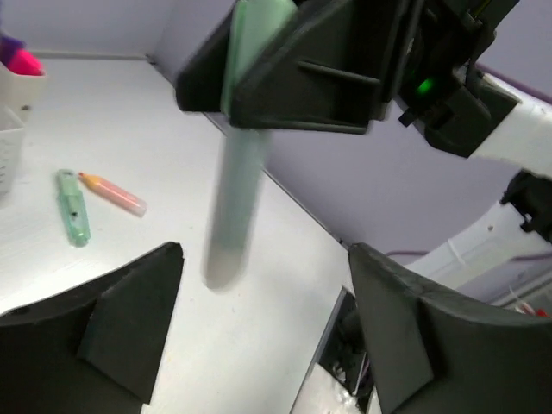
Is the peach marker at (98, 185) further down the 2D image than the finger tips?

no

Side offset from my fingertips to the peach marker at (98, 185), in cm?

25.0 cm to the left

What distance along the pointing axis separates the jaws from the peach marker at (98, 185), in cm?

25.1 cm

